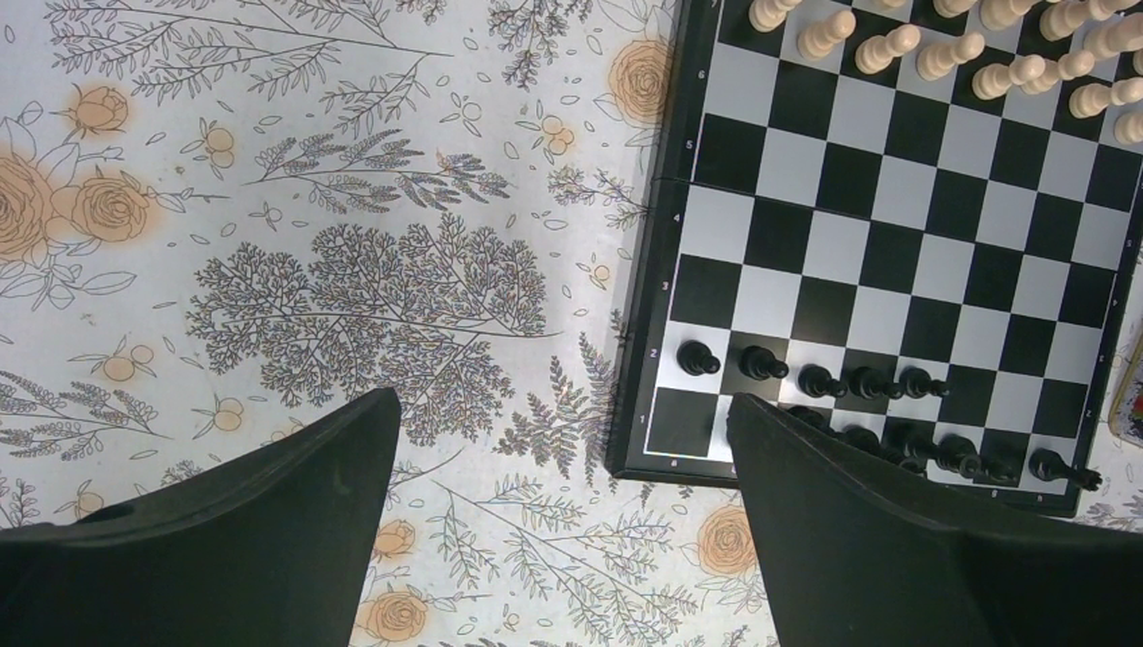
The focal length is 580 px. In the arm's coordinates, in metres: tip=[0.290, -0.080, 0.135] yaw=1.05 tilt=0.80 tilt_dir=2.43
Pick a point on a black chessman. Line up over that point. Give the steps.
Black chessman: pixel (1049, 468)
Spot straight below the gripper: (515, 345)
Error right in the picture ≈ 0.289 m
Error up in the picture ≈ -0.069 m
Picture right, in the arm's axes = (cos(yaw), sin(yaw)) = (cos(1.05), sin(1.05)) = (0.498, 0.867)
Picture up, in the arm's axes = (-sin(yaw), cos(yaw)) = (-0.867, 0.498)
Move = error right · picture right + error up · picture up = 0.289 · (0.498, 0.867) + (-0.069) · (-0.867, 0.498) = (0.204, 0.216) m
Target = tip + move = (0.290, -0.080) + (0.204, 0.216) = (0.494, 0.136) m
Distance to move = √(0.204² + 0.216²) = 0.297 m
Lined up before the move (within 0.02 m)? 0.297 ≥ 0.02, so no
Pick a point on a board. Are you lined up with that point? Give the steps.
Board: pixel (894, 223)
Spot straight below the gripper: (515, 345)
Error right in the picture ≈ 0.186 m
Error up in the picture ≈ 0.060 m
Picture right, in the arm's axes = (cos(yaw), sin(yaw)) = (cos(1.05), sin(1.05)) = (0.498, 0.867)
Picture up, in the arm's axes = (-sin(yaw), cos(yaw)) = (-0.867, 0.498)
Move = error right · picture right + error up · picture up = 0.186 · (0.498, 0.867) + 0.060 · (-0.867, 0.498) = (0.041, 0.191) m
Target = tip + move = (0.290, -0.080) + (0.041, 0.191) = (0.331, 0.111) m
Distance to move = √(0.041² + 0.191²) = 0.195 m
Lined up (within 0.02 m)? 0.195 ≥ 0.02, so no
